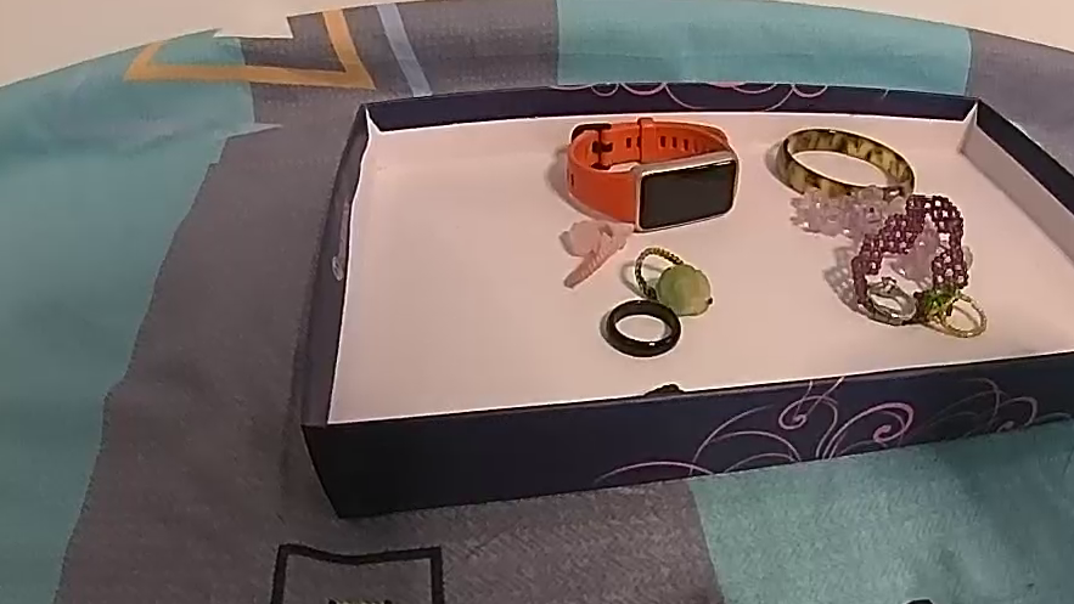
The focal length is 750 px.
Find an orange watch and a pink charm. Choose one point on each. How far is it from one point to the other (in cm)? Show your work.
Orange watch: at (651, 175), depth ~ 24.7 cm
Pink charm: at (590, 241), depth ~ 24.7 cm
Offset across the image ~ 3.1 cm
Depth offset = 24.7 - 24.7 = 0.0 cm
Total distance = sqrt(offset across the image**2 + depth offset**2) = sqrt(3.1**2 + 0.0**2) = 3.1 cm
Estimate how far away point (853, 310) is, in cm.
23.6
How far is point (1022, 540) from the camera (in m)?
0.172
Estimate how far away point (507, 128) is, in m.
0.296
